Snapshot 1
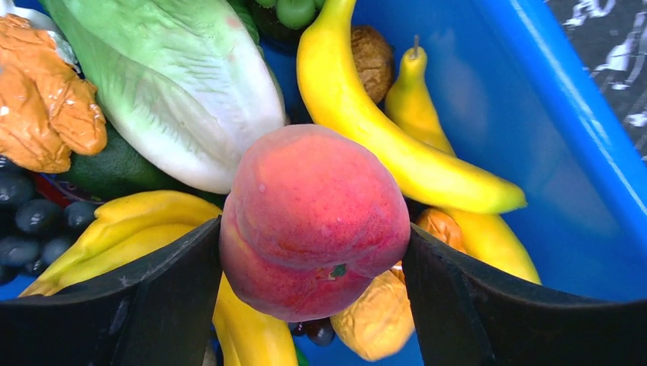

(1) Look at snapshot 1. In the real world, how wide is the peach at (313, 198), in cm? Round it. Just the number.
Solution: 7
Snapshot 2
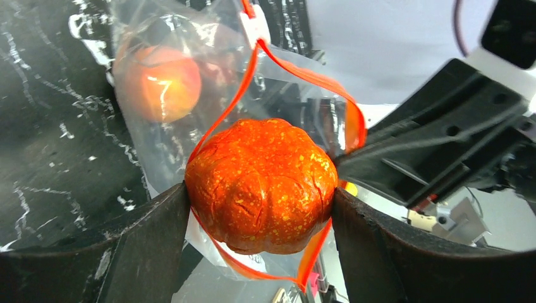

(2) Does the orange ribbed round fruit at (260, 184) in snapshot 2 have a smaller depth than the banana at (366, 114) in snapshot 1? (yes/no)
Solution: Yes.
